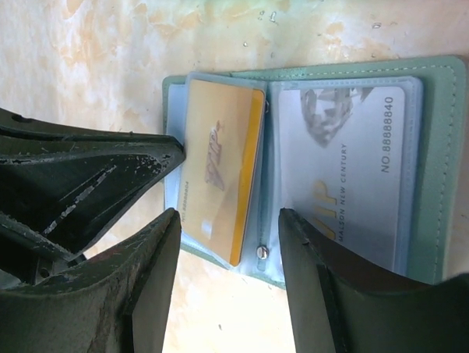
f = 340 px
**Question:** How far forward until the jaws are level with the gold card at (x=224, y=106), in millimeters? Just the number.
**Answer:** 47

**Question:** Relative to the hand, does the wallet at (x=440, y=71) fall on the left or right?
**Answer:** right

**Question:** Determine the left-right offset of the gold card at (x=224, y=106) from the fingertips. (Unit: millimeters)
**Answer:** left: 3

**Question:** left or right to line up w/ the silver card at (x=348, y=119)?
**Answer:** right

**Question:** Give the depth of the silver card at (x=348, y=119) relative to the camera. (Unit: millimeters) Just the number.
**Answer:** 123

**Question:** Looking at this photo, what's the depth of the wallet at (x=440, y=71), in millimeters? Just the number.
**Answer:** 103

